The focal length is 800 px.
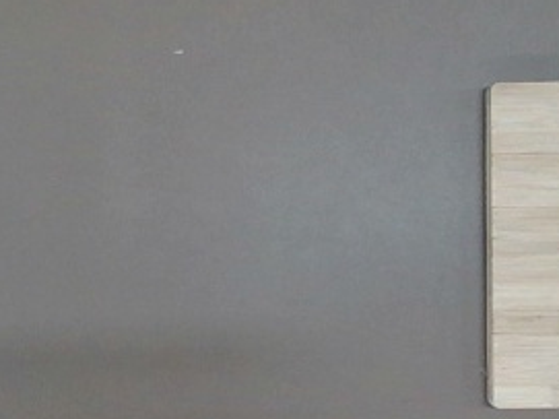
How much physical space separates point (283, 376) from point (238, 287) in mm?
76

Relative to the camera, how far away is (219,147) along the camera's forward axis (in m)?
0.610

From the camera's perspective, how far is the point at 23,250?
0.607 metres

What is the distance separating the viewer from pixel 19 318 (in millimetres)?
604

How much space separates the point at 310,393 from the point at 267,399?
33 mm

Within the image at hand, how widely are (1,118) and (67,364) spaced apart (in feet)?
0.636

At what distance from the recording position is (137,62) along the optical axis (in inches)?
24.19

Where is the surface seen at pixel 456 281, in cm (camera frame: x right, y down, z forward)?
(13.4, 5.5, 60.2)

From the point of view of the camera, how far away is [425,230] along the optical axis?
23.80 inches

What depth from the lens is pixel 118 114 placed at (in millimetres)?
613

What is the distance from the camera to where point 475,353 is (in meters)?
0.599

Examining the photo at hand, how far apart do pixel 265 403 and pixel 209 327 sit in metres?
0.072

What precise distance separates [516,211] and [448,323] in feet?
0.316

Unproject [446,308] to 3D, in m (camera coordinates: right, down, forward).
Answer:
(0.126, 0.076, 0.601)

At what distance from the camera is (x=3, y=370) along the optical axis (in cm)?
60.2

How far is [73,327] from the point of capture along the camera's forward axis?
0.603 meters

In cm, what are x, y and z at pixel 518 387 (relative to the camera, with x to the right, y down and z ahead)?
(17.9, 13.3, 58.8)

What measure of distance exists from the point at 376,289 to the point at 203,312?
5.21 inches
